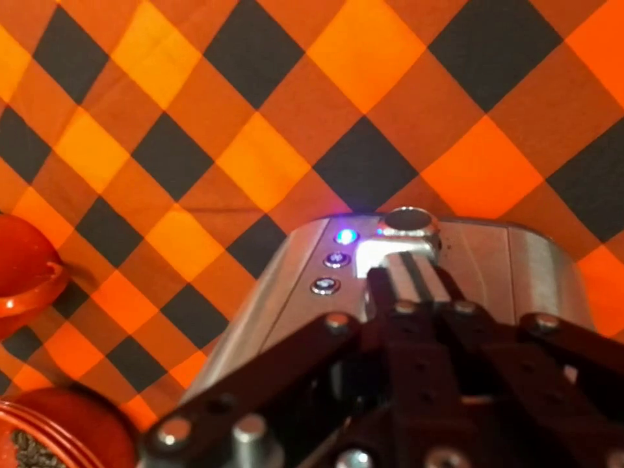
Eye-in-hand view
**I want to know how far pixel (286,370) is from pixel (71,148). [centimeters]**
27.8

**Locate the silver toaster and estimate the distance from the camera (centimeters).**
(489,264), 19.8 cm

**What distance separates the blue-lit button at (347,237) from the camera? [centimeters]**
23.1

